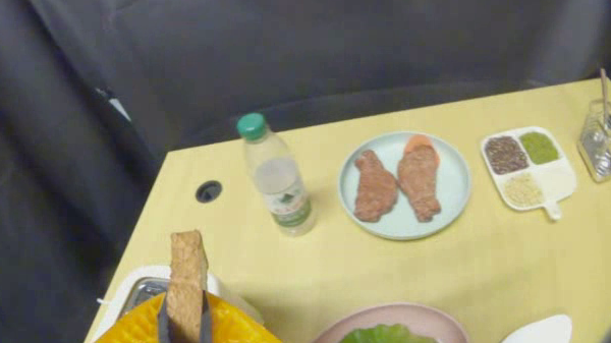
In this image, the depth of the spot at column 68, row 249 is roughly 56.8 centimetres.
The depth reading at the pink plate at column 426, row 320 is 34.4 centimetres.
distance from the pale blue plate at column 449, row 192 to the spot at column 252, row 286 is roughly 32.7 centimetres
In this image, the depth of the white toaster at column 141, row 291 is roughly 29.3 centimetres.
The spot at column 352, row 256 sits 45.0 centimetres from the camera.
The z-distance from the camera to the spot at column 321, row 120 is 75.2 centimetres.
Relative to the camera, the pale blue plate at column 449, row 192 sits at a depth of 47.0 centimetres.
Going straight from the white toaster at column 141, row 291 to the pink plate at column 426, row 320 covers 32.7 centimetres.
